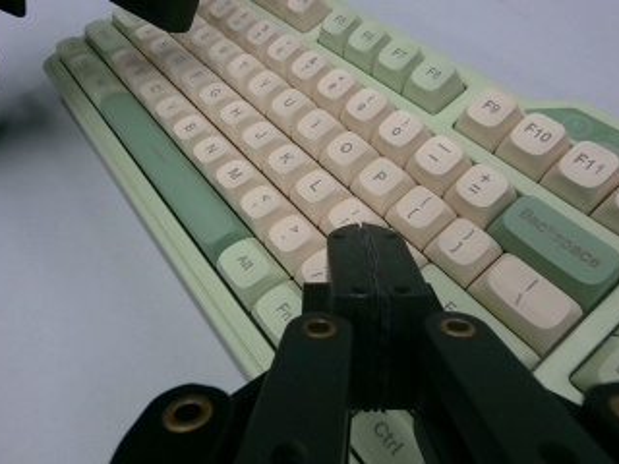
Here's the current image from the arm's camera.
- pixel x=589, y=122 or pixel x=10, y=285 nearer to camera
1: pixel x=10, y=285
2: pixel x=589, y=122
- 2
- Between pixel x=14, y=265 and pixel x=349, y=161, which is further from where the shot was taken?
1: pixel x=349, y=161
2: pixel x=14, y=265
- 2
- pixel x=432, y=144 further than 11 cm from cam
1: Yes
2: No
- 1
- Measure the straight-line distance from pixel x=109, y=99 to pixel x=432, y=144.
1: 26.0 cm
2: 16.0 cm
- 2
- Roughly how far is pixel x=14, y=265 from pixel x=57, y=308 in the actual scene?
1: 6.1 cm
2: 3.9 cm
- 2
